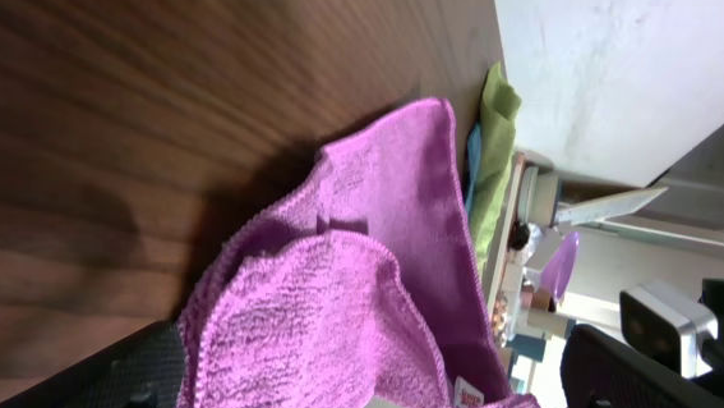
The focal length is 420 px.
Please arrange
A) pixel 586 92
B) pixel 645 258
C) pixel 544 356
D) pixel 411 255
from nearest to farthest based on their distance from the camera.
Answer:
pixel 411 255 < pixel 586 92 < pixel 544 356 < pixel 645 258

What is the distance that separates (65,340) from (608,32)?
0.649 m

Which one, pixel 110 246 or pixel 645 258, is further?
pixel 645 258

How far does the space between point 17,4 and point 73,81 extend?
0.64 inches

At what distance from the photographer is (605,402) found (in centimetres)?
7.9

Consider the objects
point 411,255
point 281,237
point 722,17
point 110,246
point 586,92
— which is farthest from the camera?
point 586,92

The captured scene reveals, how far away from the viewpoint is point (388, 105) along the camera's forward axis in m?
0.251

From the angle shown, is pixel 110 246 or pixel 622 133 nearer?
pixel 110 246

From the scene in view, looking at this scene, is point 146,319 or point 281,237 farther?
point 281,237

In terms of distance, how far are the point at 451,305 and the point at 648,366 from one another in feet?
0.678

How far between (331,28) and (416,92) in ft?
0.413

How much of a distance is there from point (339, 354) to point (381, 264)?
5.2 centimetres

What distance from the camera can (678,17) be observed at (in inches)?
18.88

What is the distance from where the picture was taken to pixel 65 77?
89 mm

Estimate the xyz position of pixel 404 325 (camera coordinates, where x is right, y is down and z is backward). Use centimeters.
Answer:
(2.4, 6.9, -23.6)

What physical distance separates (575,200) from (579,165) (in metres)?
0.261

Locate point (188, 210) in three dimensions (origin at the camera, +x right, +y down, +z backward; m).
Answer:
(-0.053, 0.002, -0.128)

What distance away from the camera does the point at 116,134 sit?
10.2cm

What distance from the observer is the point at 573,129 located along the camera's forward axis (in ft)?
2.959

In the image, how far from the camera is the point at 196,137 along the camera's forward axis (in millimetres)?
124

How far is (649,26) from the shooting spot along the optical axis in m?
0.510

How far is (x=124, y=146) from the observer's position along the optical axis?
0.104m

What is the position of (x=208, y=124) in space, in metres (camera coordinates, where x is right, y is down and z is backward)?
(-0.047, -0.024, -0.127)
